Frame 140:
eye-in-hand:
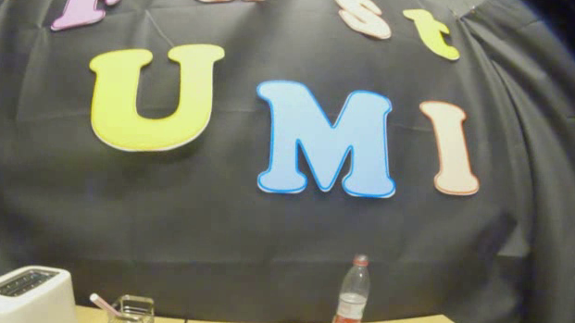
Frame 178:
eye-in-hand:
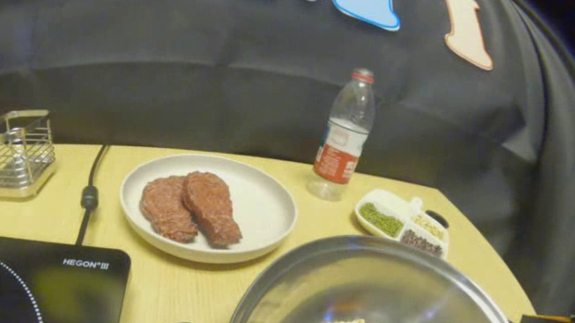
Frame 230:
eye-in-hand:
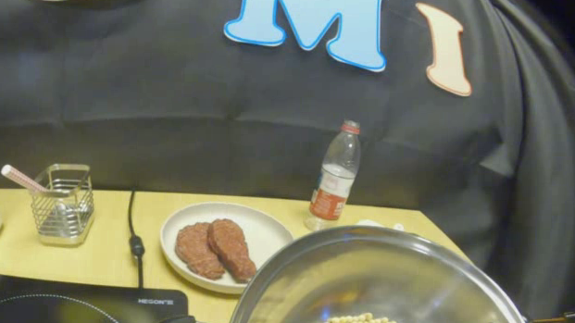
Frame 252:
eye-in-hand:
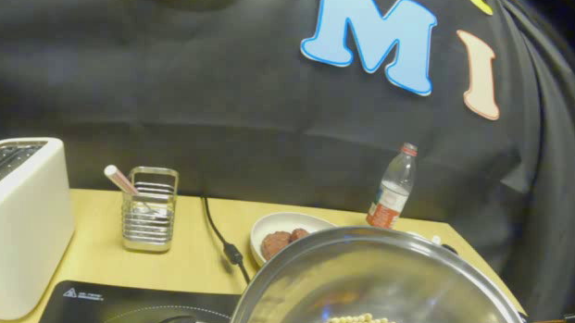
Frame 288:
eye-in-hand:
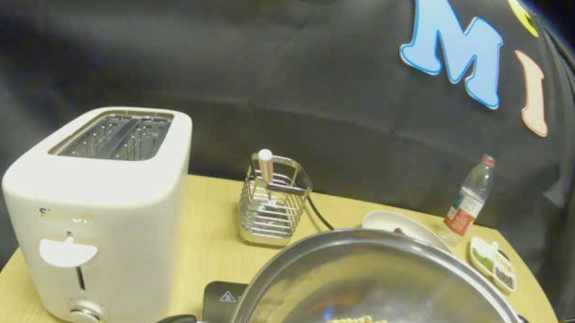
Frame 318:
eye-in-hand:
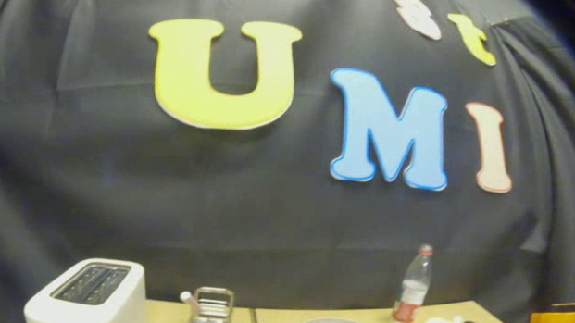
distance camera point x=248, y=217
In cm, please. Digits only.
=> 66.2
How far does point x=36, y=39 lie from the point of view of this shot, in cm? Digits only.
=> 53.1
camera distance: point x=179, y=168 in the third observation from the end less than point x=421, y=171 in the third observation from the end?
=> yes
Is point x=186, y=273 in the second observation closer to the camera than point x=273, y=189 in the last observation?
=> yes
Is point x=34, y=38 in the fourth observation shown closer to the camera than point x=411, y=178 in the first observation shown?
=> yes
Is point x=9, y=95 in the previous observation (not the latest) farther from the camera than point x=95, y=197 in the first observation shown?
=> no
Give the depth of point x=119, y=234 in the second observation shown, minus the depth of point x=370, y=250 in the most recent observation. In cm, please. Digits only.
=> -46.6
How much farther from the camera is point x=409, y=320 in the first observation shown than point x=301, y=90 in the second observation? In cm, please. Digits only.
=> 17.0
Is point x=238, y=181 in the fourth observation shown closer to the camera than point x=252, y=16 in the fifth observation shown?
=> no
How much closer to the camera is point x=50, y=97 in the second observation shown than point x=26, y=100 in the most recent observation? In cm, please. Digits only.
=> 12.2
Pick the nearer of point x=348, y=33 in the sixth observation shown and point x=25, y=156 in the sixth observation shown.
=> point x=25, y=156 in the sixth observation shown
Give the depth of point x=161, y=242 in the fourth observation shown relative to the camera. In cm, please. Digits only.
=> 39.3
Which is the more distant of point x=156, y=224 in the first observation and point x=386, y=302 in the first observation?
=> point x=386, y=302 in the first observation
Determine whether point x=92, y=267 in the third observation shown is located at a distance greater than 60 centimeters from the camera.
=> no
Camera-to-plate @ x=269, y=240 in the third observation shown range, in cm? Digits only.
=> 48.6
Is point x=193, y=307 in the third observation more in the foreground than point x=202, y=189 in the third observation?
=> yes
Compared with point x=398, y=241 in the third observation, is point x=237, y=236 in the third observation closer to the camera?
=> no
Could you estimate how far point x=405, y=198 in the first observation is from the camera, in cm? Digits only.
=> 80.0
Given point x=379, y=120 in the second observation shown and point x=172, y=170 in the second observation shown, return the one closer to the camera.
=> point x=172, y=170 in the second observation shown
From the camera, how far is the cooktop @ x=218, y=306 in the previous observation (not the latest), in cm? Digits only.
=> 21.8
